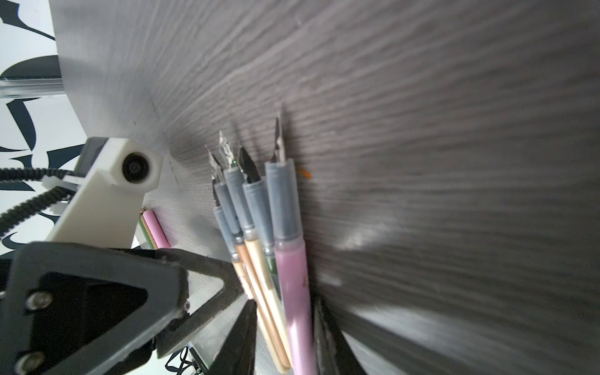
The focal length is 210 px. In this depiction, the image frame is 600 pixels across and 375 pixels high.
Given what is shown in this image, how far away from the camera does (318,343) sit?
8.0 centimetres

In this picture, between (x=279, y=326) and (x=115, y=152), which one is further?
(x=115, y=152)

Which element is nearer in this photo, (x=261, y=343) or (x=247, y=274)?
(x=247, y=274)

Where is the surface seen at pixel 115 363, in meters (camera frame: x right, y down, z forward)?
(-0.068, 0.064, 0.083)

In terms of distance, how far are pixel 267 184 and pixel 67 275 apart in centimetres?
10.6

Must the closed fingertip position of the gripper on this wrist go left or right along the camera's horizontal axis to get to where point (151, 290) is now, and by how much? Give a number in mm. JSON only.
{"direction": "left", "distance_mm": 55}

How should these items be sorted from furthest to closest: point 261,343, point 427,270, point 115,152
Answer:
1. point 261,343
2. point 115,152
3. point 427,270

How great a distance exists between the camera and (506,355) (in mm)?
50

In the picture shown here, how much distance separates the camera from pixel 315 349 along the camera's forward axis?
0.090m

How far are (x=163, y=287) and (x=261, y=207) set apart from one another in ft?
0.171

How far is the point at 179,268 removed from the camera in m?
0.090

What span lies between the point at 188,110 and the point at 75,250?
0.080 metres

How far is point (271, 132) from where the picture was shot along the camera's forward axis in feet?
0.251

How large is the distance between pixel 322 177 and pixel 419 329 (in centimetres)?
5.2

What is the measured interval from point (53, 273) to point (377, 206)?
13.7 centimetres

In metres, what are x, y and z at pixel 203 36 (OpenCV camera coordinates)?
(-0.033, -0.057, 0.083)

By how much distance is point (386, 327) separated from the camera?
7.2cm

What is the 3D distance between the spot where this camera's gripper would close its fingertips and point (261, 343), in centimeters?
10.3

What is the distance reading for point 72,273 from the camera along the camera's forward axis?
9.0 centimetres

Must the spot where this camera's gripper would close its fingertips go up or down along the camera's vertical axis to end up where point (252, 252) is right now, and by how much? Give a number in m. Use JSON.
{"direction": "up", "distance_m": 0.024}

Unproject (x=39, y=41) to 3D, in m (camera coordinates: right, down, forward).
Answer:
(-0.504, -0.283, 0.427)

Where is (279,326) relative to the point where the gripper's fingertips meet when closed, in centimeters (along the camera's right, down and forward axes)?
(-0.3, 1.3, 1.0)

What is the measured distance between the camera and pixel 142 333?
8.3cm

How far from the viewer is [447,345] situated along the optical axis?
5.9cm

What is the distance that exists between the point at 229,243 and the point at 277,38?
0.281ft

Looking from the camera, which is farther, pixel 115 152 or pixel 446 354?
pixel 115 152

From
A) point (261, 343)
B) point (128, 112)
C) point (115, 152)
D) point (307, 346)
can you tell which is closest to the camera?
point (307, 346)
